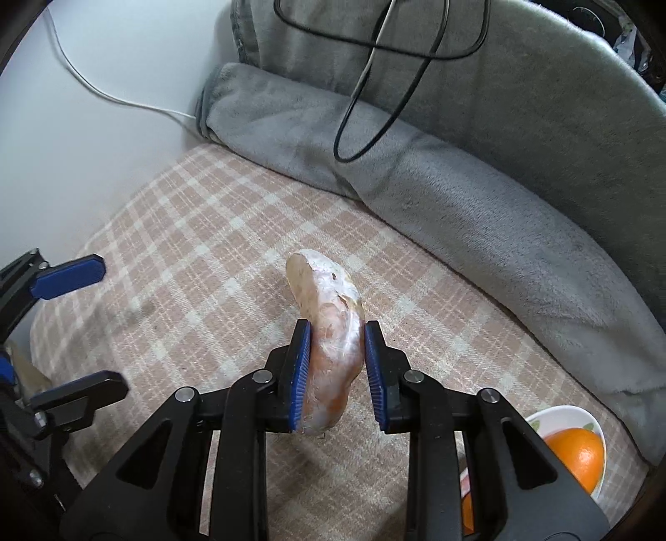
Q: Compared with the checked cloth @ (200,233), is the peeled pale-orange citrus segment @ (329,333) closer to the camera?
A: Yes
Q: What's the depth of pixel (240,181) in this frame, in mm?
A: 240 mm or so.
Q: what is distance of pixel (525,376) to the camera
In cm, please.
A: Around 13.9 cm.
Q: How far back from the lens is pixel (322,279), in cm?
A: About 12.7 cm.
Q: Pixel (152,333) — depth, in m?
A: The camera is 0.158 m from pixel (152,333).
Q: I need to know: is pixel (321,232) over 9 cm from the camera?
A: Yes
